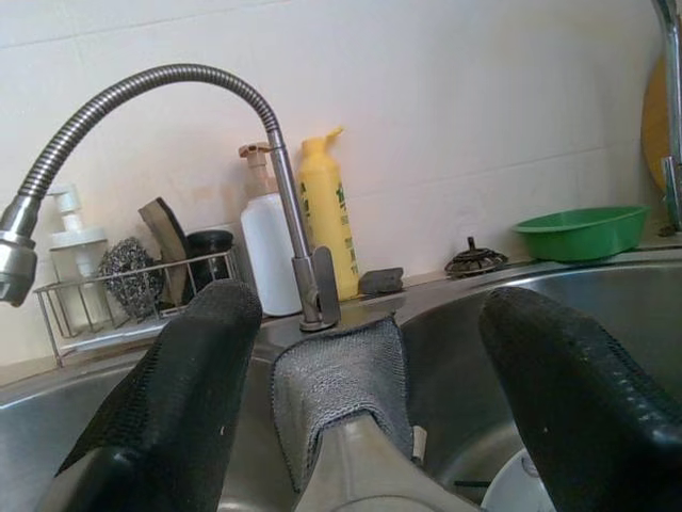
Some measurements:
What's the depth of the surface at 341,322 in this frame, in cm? The camera sees the surface at 341,322 at a depth of 43.5 cm.
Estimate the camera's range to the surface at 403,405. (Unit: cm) The camera sees the surface at 403,405 at a depth of 36.8 cm.
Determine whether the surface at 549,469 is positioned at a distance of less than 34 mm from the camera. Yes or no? no
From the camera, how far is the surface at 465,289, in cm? Along the camera's viewing axis, the surface at 465,289 is 49.6 cm out.
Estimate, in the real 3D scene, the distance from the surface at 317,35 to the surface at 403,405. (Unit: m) The segment joining the surface at 317,35 and the surface at 403,405 has a length of 0.439 m.
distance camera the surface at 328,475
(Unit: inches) The surface at 328,475 appears at a camera distance of 8.7 in.
